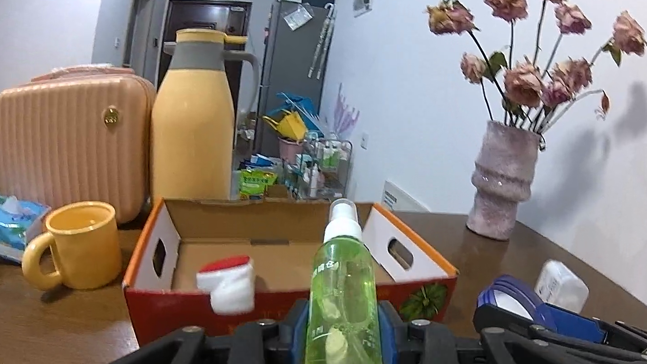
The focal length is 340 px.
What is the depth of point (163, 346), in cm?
8.1
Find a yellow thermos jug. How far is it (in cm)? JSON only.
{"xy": [194, 121], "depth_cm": 44.5}
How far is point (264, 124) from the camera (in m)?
2.95
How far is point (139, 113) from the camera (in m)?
0.41
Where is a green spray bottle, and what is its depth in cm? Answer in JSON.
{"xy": [344, 307], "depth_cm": 13.1}
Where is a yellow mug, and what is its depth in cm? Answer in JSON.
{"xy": [80, 244], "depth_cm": 29.2}
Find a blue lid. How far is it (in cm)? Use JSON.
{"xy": [513, 292], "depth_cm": 21.8}
